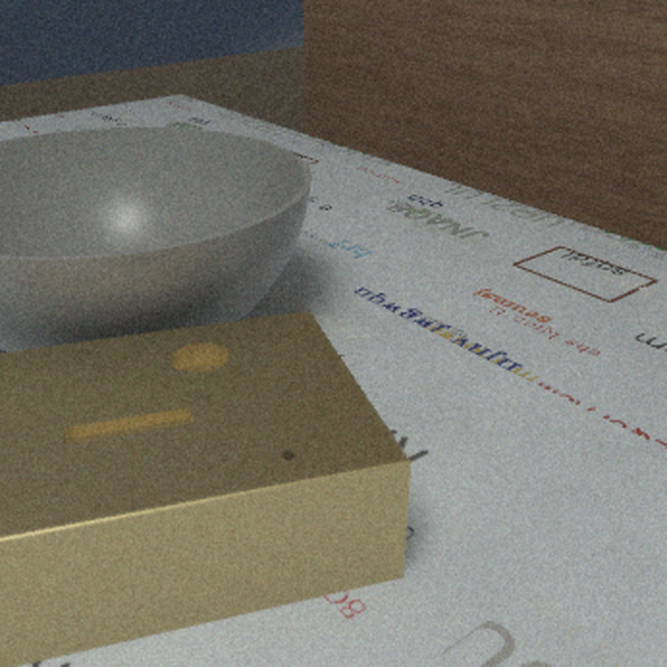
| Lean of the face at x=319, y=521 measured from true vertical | 0 deg |
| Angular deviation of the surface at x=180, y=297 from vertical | 20 deg |
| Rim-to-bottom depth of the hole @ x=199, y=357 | 9 millimeters |
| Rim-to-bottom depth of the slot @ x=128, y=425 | 4 millimeters |
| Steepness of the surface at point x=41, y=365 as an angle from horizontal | 0 deg |
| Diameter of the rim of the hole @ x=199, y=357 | 20 millimeters |
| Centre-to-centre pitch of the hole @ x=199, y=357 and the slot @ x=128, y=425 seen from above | 44 millimeters |
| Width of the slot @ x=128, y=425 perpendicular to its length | 9 millimeters |
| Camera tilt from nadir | 63 deg |
